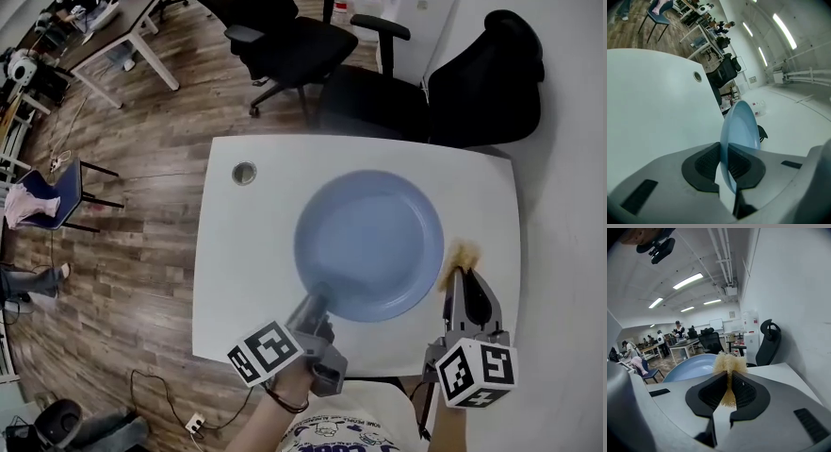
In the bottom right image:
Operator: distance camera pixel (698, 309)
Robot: 558.1 cm
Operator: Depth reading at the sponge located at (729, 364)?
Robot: 10.8 cm
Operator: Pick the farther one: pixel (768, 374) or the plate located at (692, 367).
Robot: pixel (768, 374)
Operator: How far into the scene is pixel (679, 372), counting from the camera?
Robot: 24.9 cm
